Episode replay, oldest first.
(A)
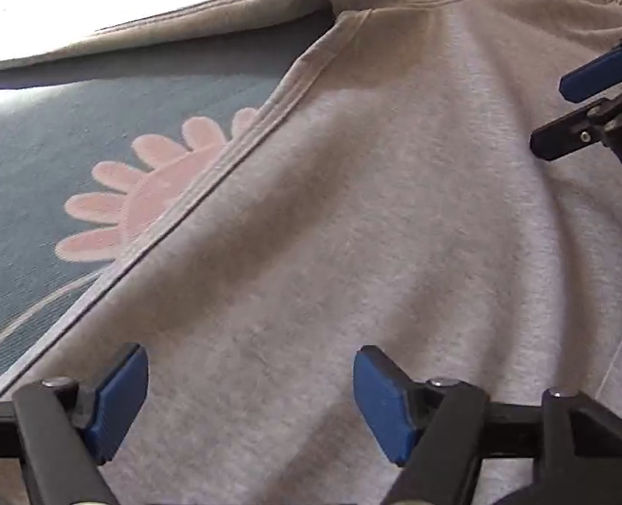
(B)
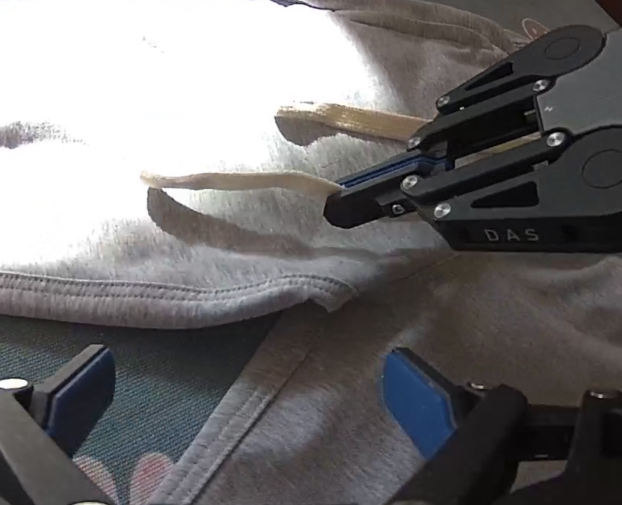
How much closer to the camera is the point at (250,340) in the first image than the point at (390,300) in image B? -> 7.2 cm
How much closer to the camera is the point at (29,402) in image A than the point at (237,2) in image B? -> 25.5 cm
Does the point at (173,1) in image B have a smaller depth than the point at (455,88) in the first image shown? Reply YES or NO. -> NO
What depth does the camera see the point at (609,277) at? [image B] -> Around 32.8 cm
